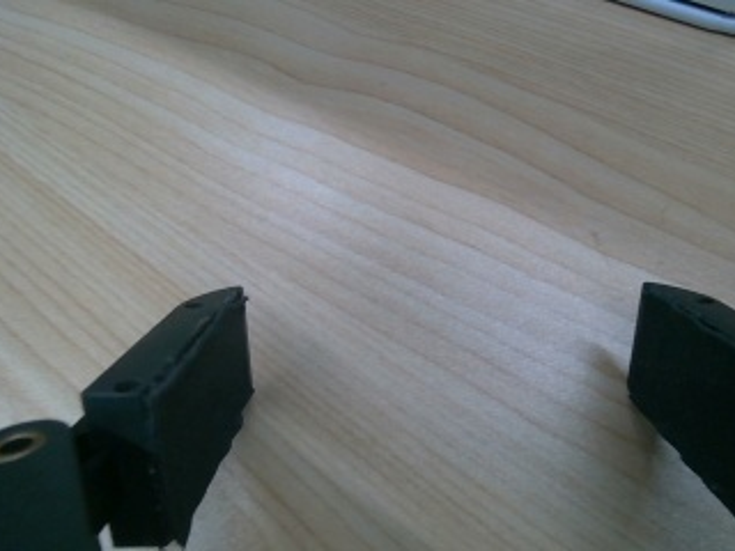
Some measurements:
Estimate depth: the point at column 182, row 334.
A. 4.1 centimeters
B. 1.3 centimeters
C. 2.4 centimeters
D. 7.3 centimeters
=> D. 7.3 centimeters
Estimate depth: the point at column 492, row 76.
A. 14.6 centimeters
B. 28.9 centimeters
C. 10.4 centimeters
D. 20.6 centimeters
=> A. 14.6 centimeters
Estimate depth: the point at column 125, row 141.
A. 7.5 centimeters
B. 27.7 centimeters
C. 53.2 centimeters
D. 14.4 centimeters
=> D. 14.4 centimeters
